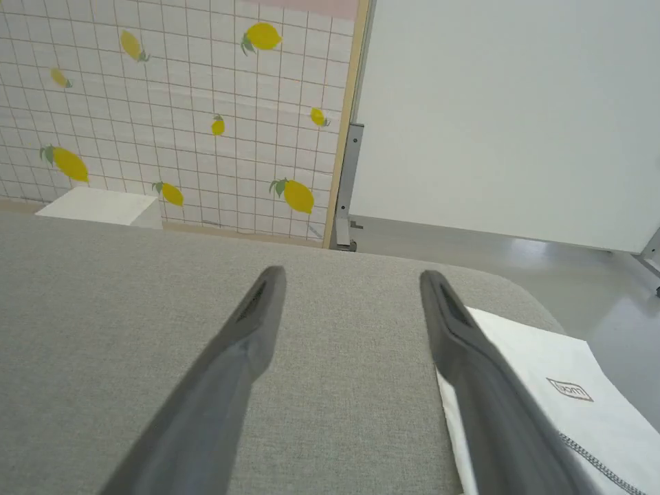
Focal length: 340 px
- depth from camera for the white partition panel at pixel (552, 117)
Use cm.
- 92.0cm
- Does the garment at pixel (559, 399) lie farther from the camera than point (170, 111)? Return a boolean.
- false
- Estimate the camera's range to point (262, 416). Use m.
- 0.236m
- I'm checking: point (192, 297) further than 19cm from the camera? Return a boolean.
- true
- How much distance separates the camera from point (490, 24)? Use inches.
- 31.8in
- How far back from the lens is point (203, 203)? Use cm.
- 92.8cm
